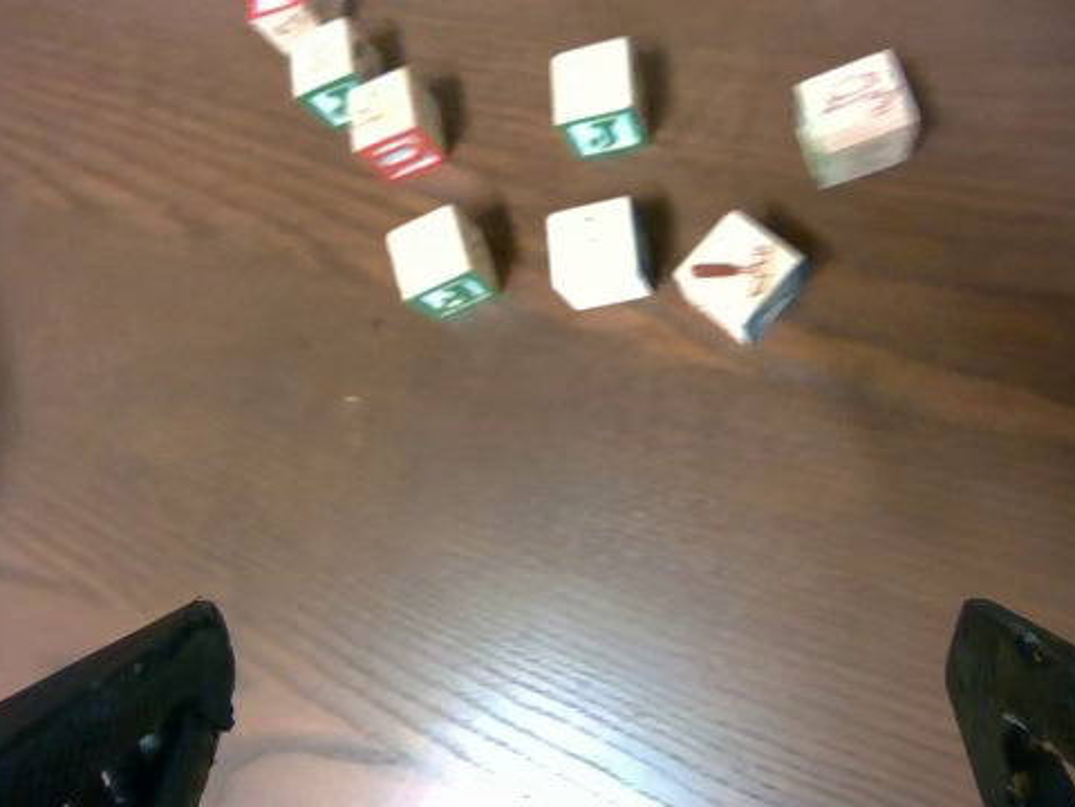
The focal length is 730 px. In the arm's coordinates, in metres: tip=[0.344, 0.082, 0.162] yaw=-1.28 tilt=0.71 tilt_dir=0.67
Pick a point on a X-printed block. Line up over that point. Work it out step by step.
X-printed block: at (437, 247)
Going straight down, the gripper lands at: (724, 604)
Error right in the image ≈ -0.100 m
Error up in the image ≈ 0.131 m
Image right, in the arm's axes = (cos(yaw), sin(yaw)) = (cos(-1.28), sin(-1.28)) = (0.287, -0.958)
Image up, in the arm's axes = (-sin(yaw), cos(yaw)) = (0.958, 0.287)
Move = error right · image right + error up · image up = -0.100 · (0.287, -0.958) + 0.131 · (0.958, 0.287) = (0.097, 0.133) m
Goal = tip + move = (0.344, 0.082) + (0.097, 0.133) = (0.441, 0.215) m
Length of the move = √(0.097² + 0.133²) = 0.165 m
Already lined up (within 0.02 m)? 0.165 ≥ 0.02, so no
